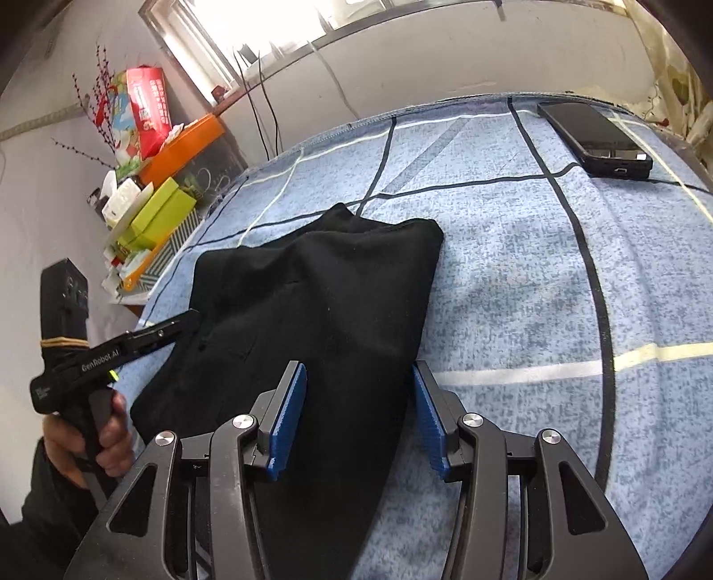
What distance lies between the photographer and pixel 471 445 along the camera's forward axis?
0.223 feet

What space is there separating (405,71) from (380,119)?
22.9 cm

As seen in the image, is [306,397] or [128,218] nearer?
[306,397]

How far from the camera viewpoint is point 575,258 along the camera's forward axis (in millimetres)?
113

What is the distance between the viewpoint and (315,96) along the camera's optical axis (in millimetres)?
495

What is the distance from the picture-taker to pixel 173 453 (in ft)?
0.183

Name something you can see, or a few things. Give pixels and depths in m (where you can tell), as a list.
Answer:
- pants (312, 312): 0.142 m
- cloth (513, 268): 0.129 m
- black phone (593, 138)

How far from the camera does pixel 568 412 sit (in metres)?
0.078

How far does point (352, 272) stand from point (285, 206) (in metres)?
0.208

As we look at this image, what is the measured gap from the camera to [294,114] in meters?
0.546

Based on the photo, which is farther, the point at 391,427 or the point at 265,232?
the point at 265,232

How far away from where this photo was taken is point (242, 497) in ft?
0.152

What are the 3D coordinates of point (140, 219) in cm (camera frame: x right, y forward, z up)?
(-46.2, 43.8, 17.3)

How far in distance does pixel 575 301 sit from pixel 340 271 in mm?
127

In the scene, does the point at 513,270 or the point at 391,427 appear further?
the point at 513,270

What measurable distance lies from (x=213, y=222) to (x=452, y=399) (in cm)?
47.7

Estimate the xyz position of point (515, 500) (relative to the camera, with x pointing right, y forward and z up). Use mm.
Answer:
(60, 69, -75)

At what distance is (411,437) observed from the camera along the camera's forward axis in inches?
4.13
